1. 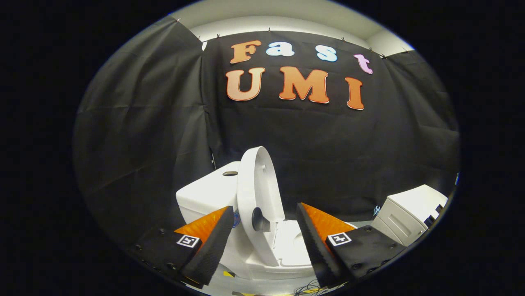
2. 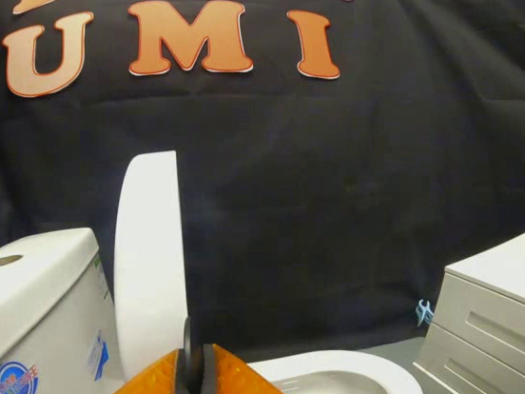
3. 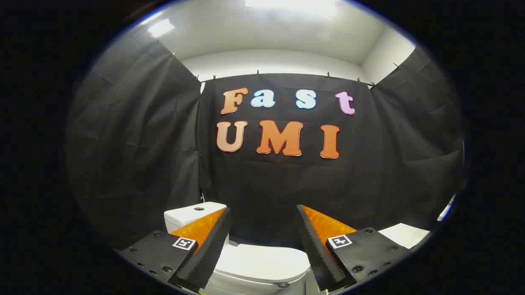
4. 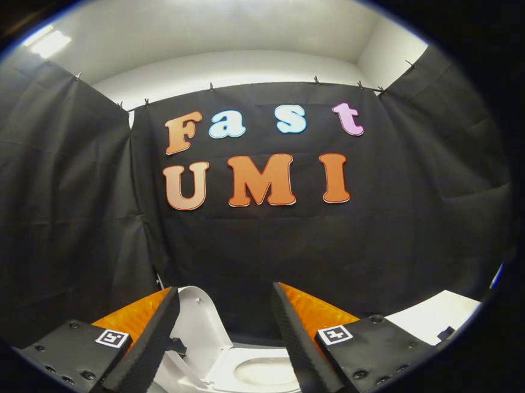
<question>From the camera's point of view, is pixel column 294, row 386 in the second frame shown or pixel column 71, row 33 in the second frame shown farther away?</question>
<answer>pixel column 71, row 33 in the second frame shown</answer>
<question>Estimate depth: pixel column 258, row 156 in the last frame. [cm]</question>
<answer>113.2 centimetres</answer>
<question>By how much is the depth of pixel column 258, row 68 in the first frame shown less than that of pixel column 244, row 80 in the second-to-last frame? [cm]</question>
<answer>50.1 centimetres</answer>
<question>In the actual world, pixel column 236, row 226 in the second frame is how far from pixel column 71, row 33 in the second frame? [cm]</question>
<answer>91.3 centimetres</answer>
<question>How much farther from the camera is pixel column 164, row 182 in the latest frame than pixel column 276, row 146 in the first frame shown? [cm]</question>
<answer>18.1 centimetres</answer>
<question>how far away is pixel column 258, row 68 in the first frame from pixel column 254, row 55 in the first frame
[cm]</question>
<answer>17.2 centimetres</answer>
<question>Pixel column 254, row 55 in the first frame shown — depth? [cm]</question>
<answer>83.2 centimetres</answer>
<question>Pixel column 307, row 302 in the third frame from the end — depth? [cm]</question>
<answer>108.6 centimetres</answer>
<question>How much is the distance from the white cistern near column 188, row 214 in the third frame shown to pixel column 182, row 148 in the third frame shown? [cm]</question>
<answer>88.9 centimetres</answer>
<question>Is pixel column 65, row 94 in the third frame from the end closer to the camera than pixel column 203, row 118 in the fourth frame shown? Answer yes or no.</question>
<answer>yes</answer>
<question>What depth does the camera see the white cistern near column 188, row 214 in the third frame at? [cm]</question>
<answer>49.6 centimetres</answer>
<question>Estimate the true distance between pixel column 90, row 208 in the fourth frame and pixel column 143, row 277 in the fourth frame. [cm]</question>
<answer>62.7 centimetres</answer>
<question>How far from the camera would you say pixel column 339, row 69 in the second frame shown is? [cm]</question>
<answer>99.4 centimetres</answer>
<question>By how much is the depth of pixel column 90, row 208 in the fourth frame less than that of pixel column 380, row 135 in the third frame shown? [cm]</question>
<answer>13.4 centimetres</answer>
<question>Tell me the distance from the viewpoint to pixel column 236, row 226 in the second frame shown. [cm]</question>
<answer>97.4 centimetres</answer>
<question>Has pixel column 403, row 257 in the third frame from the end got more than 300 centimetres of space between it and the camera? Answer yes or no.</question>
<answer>no</answer>
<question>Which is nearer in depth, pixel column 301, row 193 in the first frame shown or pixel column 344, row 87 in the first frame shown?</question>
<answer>pixel column 344, row 87 in the first frame shown</answer>
